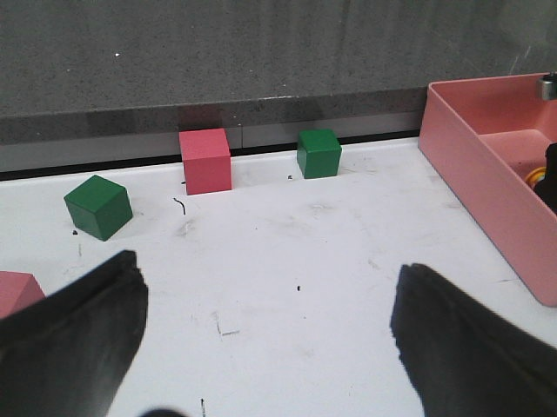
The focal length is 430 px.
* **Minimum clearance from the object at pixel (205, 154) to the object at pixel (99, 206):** 0.071 metres
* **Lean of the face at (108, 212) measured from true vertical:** 2 degrees
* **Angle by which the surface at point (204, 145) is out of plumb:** 90 degrees
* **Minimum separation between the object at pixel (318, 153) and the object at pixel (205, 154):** 0.096 metres
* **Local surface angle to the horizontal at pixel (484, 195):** 86 degrees
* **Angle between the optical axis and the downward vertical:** 45 degrees
